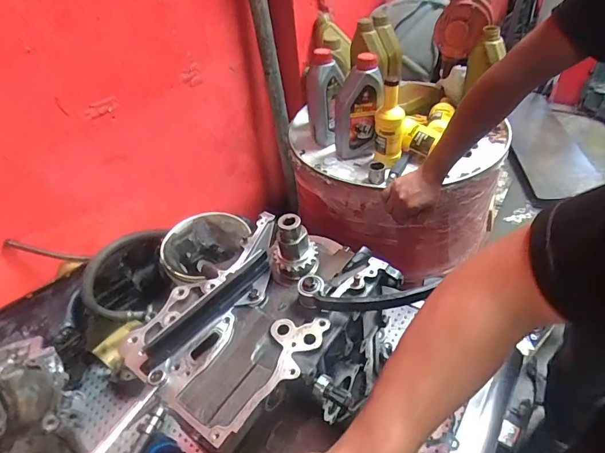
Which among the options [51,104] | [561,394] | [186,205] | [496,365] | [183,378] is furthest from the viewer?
[561,394]

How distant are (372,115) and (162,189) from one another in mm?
560

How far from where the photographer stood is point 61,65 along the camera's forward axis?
0.746m

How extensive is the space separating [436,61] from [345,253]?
2.782ft

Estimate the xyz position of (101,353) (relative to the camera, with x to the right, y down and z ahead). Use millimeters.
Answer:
(-426, 269, 835)

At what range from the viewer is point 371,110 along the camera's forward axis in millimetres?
892

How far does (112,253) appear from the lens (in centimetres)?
81.2

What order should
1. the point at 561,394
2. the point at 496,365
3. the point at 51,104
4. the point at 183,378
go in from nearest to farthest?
the point at 496,365 < the point at 183,378 < the point at 51,104 < the point at 561,394

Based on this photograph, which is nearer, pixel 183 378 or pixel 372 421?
pixel 372 421

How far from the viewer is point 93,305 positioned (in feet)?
2.468

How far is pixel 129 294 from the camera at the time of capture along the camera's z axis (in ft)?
2.882

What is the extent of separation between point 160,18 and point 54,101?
11.64 inches

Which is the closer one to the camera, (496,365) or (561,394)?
(496,365)

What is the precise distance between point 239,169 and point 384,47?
541mm

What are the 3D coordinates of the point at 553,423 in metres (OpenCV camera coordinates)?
(0.808, 0.635, 1.265)

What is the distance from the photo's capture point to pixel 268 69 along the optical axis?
1.114 meters

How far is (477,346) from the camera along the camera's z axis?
319 millimetres

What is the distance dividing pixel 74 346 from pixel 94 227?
26.5 cm

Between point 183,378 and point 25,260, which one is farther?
point 25,260

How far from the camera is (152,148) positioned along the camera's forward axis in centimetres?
96.5

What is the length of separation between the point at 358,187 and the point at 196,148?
1.524 feet

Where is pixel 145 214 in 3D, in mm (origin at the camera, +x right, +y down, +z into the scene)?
(-397, -30, 997)

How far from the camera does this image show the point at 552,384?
1.279 metres
